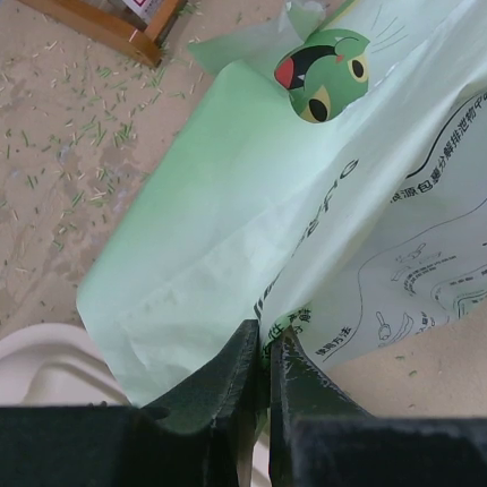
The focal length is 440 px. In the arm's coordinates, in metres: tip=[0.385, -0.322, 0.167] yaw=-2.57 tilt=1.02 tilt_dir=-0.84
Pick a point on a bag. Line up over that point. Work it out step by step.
Bag: at (462, 99)
Going straight down, the gripper lands at: (333, 330)
Gap right in the picture ≈ 0.065 m
Gap up in the picture ≈ 0.065 m
Picture right, in the arm's axes = (cos(yaw), sin(yaw)) = (cos(-2.57), sin(-2.57)) = (-0.841, -0.541)
Picture up, in the arm's axes = (-sin(yaw), cos(yaw)) = (0.541, -0.841)
Move = gap right * picture right + gap up * picture up = 0.065 * (-0.841, -0.541) + 0.065 * (0.541, -0.841) = (-0.019, -0.090) m
Goal = tip + move = (0.385, -0.322) + (-0.019, -0.090) = (0.366, -0.412) m
Length of the move = sqrt((-0.019)^2 + (-0.090)^2) = 0.092 m
Lined up already (within 0.02 m)? 0.092 >= 0.02, so no
